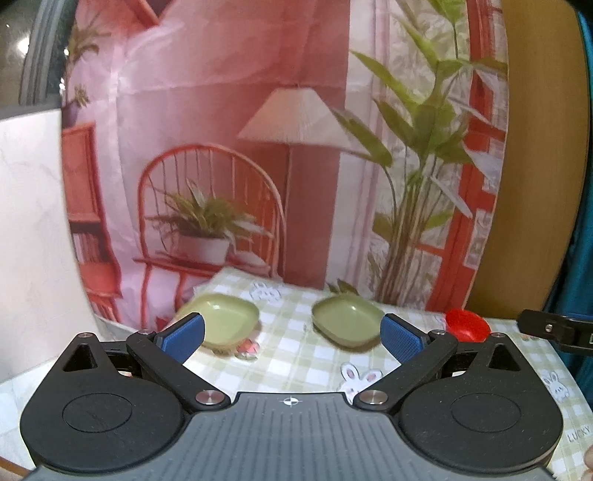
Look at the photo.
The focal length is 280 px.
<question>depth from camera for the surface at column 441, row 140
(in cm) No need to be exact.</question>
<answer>Approx. 51cm</answer>
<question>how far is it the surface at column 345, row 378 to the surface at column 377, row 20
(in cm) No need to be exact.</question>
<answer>Approx. 71cm</answer>
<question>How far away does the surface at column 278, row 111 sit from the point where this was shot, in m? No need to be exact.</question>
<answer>Approx. 0.54m</answer>
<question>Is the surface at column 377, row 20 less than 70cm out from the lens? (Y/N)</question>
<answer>Y</answer>
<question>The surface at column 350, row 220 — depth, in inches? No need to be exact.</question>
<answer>Approx. 25in</answer>
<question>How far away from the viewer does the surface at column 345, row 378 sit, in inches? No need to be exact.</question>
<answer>Approx. 17in</answer>
